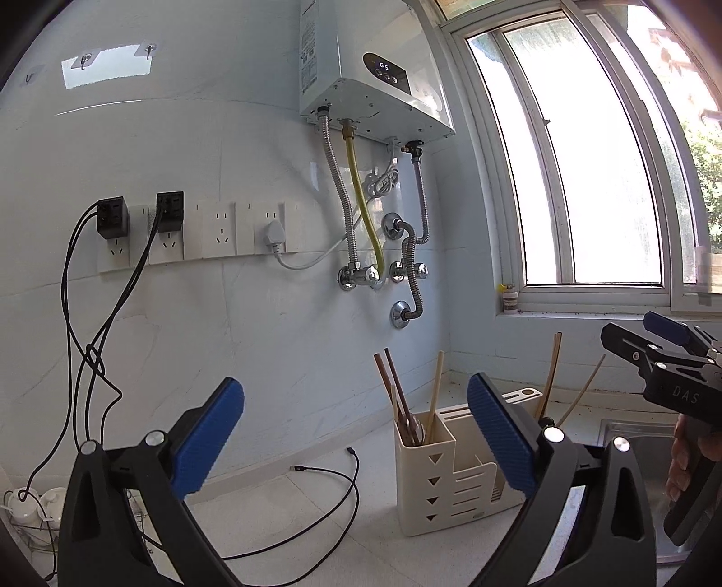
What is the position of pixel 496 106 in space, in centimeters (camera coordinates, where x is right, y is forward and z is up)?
(43.4, 62.4, 61.5)

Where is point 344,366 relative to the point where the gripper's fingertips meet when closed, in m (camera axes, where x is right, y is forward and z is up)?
(-0.027, 0.418, -0.093)

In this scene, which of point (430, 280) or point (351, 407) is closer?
point (351, 407)

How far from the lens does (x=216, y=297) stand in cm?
38.7

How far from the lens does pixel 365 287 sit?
0.577 metres

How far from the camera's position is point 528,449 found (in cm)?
6.2

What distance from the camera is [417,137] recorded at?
0.562m

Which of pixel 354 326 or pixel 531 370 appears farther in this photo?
pixel 531 370

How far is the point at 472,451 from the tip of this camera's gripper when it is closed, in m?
0.280

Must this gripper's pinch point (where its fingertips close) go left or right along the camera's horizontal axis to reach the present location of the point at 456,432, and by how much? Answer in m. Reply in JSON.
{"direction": "right", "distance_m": 0.123}

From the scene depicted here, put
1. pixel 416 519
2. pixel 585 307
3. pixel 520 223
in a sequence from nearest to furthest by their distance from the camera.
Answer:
pixel 416 519
pixel 585 307
pixel 520 223

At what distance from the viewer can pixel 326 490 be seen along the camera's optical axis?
395 millimetres

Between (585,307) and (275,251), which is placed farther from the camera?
(585,307)

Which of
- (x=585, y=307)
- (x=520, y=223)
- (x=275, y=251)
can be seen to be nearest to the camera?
(x=275, y=251)

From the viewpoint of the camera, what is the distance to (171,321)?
34.2 centimetres

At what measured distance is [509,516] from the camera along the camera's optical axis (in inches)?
10.34

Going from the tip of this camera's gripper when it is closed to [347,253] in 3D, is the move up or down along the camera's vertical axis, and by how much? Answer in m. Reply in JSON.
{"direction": "up", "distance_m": 0.135}

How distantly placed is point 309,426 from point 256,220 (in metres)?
0.390

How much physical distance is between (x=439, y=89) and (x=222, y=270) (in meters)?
0.624

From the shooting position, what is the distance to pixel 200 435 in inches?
2.86

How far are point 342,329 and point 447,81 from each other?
80.8 centimetres

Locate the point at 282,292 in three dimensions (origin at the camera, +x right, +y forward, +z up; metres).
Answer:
(-0.127, 0.461, 0.019)

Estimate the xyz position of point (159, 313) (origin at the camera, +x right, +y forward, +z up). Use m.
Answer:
(-0.289, 0.329, -0.015)

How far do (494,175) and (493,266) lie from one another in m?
0.271

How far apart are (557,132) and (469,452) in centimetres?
84.1

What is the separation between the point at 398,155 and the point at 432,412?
604mm

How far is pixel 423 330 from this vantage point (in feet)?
2.336
